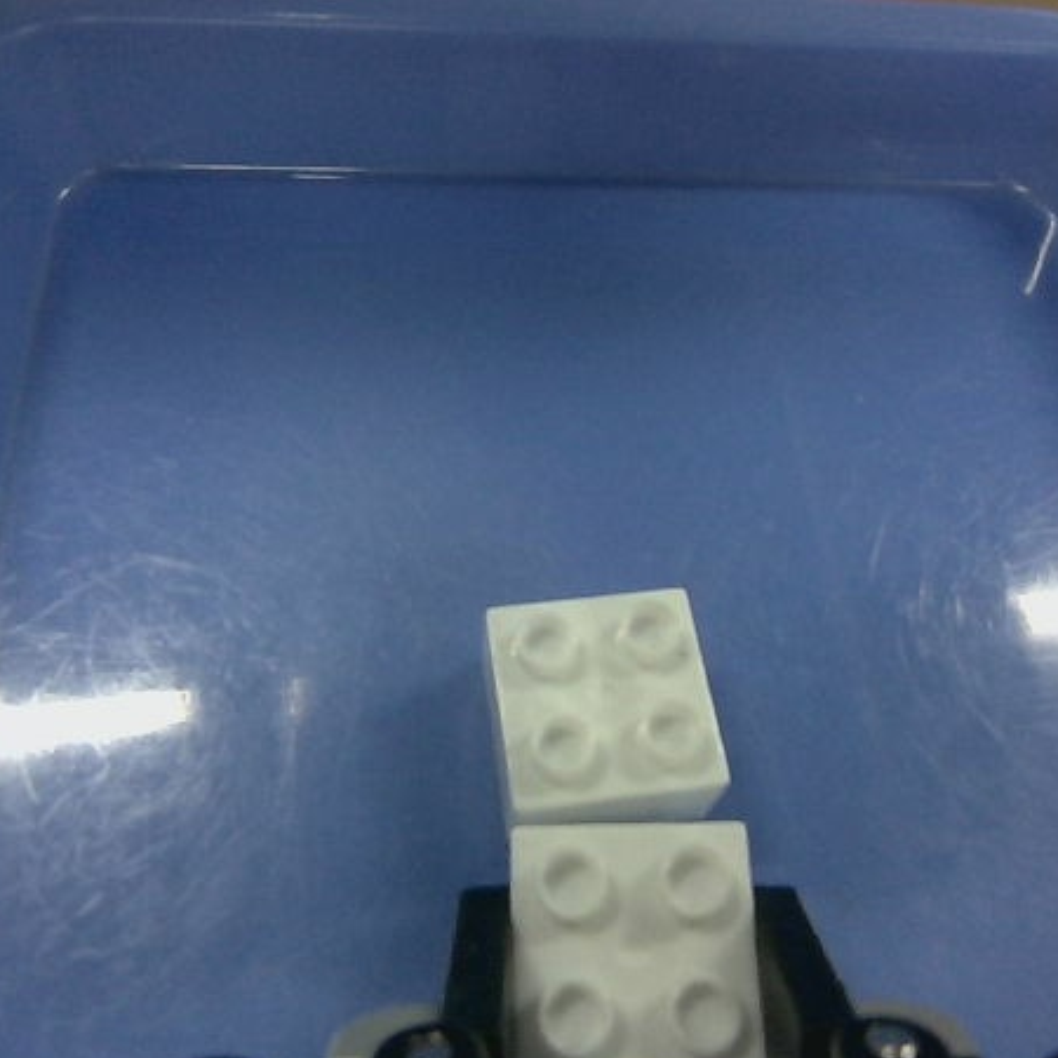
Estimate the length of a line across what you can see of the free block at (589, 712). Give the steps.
Actual size: about 3.2 cm
Edges: (498, 722), (711, 699)
Apparent size = sqrt((711 - 498)^2 + (722 - 699)^2) = 214 px
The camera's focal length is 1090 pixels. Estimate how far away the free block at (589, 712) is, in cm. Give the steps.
Depth = focal length * actual size / apparent size = 1090 * 3.2 / 214 = 16.3 cm
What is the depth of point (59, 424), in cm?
20.1
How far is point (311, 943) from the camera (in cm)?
16.2
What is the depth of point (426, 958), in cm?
16.3
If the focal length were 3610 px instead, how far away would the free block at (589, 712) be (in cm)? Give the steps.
Depth = focal length * actual size / apparent size = 3610 * 3.2 / 214 = 54.0 cm
